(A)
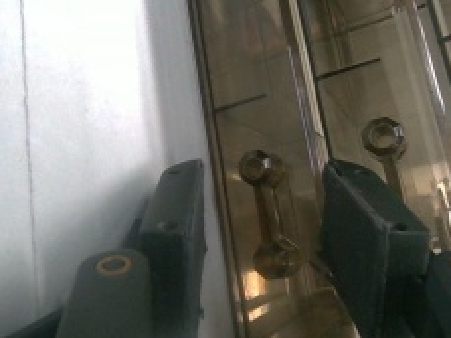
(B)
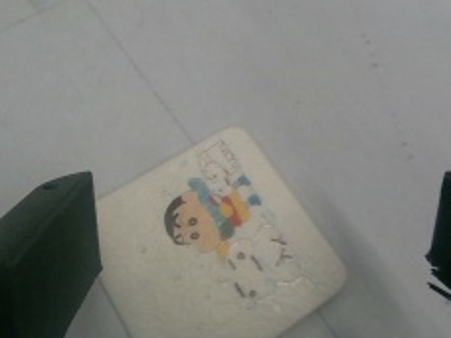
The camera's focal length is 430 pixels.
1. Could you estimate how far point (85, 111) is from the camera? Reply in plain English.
0.137m, roughly.
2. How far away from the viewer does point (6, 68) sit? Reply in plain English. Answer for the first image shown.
About 0.075m.
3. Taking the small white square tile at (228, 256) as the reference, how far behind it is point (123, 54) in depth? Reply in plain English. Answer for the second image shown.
0.027m.
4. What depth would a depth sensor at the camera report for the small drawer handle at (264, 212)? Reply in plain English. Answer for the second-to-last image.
Its depth is about 0.123m.
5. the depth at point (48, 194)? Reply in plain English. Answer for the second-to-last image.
About 0.077m from the camera.
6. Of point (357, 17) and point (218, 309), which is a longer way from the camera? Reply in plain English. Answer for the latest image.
Point (357, 17).
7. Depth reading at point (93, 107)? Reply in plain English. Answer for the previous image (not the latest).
Approximately 0.092m.
